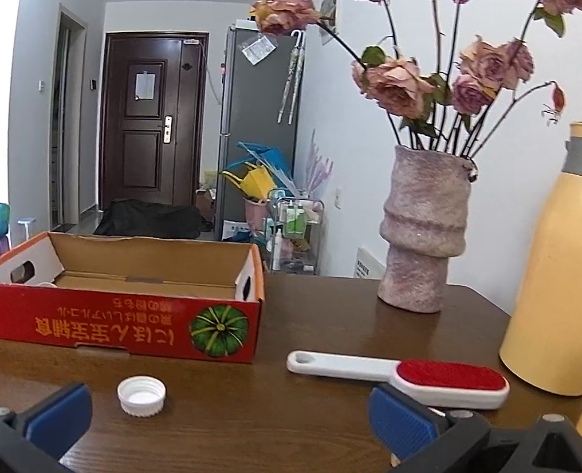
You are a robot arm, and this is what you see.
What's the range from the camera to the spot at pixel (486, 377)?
0.390 m
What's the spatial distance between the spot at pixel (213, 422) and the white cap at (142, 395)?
0.063 m
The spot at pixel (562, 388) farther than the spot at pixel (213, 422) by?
0.084 m
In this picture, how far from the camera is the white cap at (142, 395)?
0.318 m
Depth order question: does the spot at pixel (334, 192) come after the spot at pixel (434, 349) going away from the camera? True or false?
true
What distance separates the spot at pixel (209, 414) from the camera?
0.332 m
